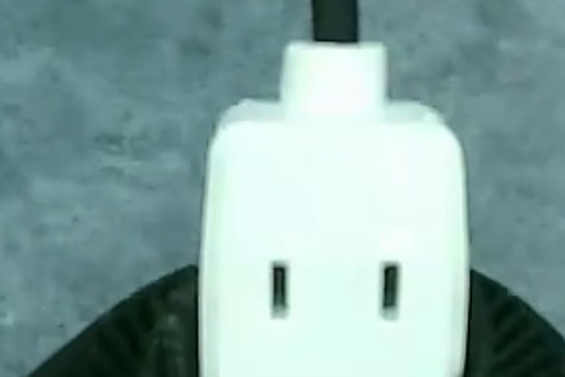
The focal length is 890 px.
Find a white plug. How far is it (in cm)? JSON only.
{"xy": [336, 254], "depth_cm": 10.4}
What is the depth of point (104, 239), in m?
0.159
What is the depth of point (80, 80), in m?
0.151
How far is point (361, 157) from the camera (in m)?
0.104
